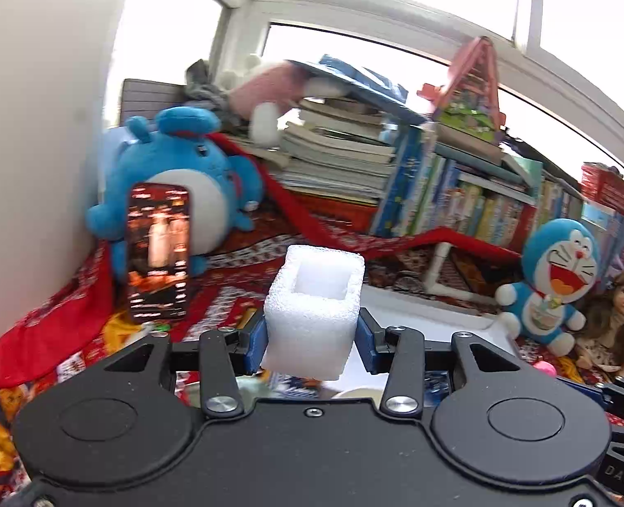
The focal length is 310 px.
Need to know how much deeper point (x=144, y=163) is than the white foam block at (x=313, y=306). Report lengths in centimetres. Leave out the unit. 19.3
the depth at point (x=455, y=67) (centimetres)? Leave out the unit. 53.2
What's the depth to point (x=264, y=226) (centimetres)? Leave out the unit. 53.2
